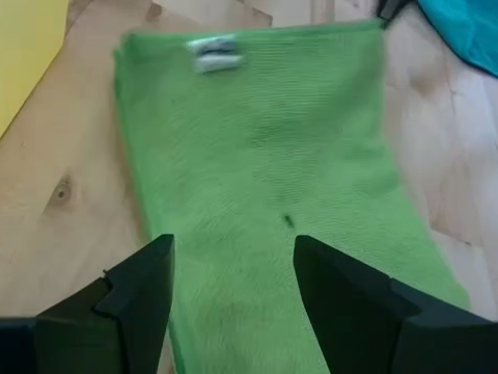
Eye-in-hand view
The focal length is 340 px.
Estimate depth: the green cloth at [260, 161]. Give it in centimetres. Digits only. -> 18.3
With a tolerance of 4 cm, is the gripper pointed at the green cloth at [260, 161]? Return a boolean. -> True
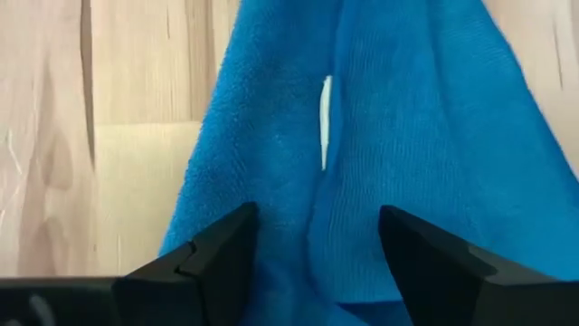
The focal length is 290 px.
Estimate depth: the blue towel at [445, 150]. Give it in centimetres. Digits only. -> 11.7
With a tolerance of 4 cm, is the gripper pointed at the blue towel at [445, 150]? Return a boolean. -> False
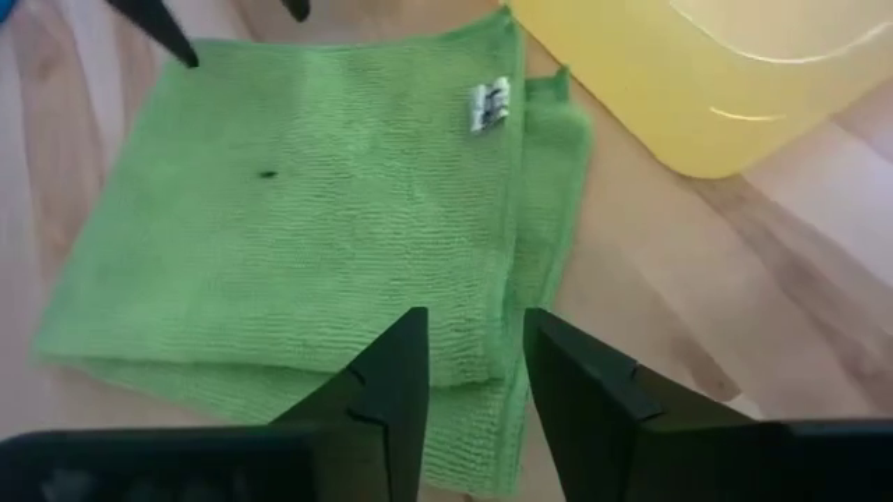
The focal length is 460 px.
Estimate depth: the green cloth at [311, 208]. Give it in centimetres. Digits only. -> 18.6
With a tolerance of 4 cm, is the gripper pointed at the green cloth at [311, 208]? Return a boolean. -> False
